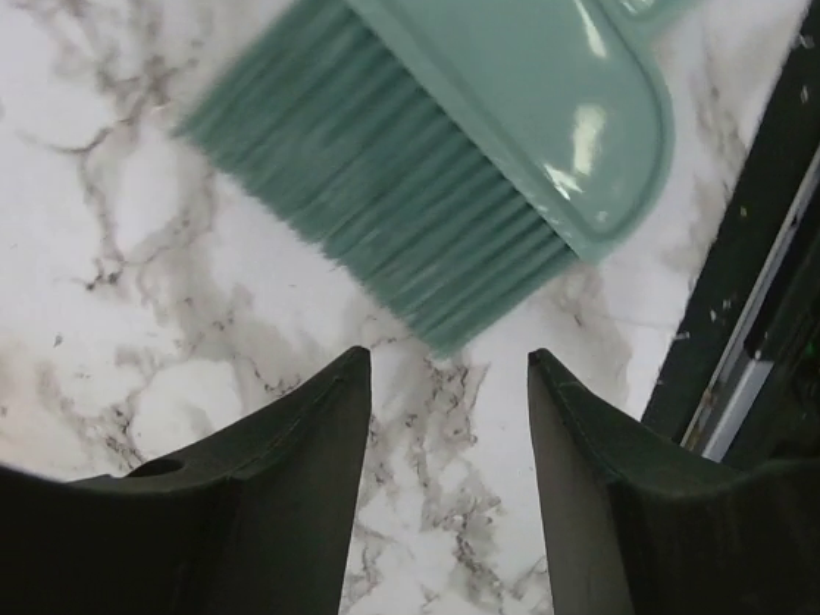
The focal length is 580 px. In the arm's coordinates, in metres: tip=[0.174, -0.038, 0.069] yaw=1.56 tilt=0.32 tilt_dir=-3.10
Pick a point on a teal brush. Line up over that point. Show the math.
Teal brush: pixel (485, 153)
Spot straight below the gripper: (458, 263)
Gap right in the image ≈ 0.009 m
Gap up in the image ≈ 0.037 m
Image right, in the arm's axes = (cos(yaw), sin(yaw)) = (cos(1.56), sin(1.56)) = (0.011, 1.000)
Image up, in the arm's axes = (-sin(yaw), cos(yaw)) = (-1.000, 0.011)
Move = gap right × image right + gap up × image up = 0.009 × (0.011, 1.000) + 0.037 × (-1.000, 0.011) = (-0.037, 0.009) m
Target = tip + move = (0.174, -0.038) + (-0.037, 0.009) = (0.137, -0.029) m
Length of the move = √((-0.037)² + 0.009²) = 0.038 m
Lined up to begin with (within 0.02 m)? 0.038 ≥ 0.02, so no
